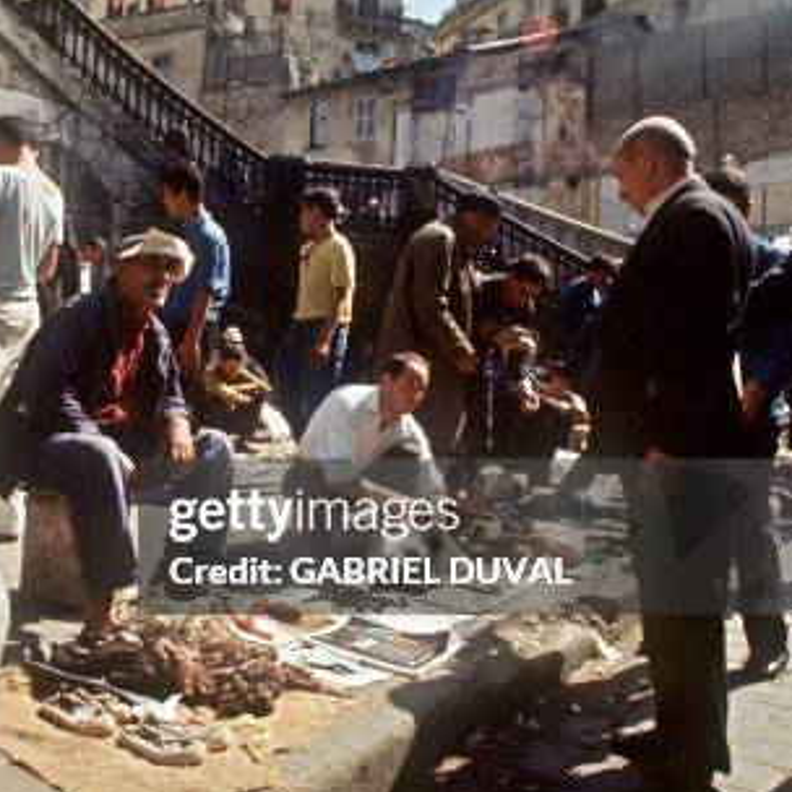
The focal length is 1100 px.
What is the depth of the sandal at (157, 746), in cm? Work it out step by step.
Endpoints: (117, 738), (206, 756)
Actual span ~ 26.6 cm
Span in the image = sqrt((206 - 117)**2 + (756 - 738)**2) = 91 px
Distance from the camera = focal length * actual span / span in the image = 1100 * 26.6 / 91 = 321.5 cm
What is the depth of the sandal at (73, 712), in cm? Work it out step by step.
Endpoints: (38, 706), (119, 727)
Actual span ~ 25.7 cm
Span in the image = sqrt((119 - 38)**2 + (727 - 706)**2) = 84 px
Distance from the camera = focal length * actual span / span in the image = 1100 * 25.7 / 84 = 336.5 cm
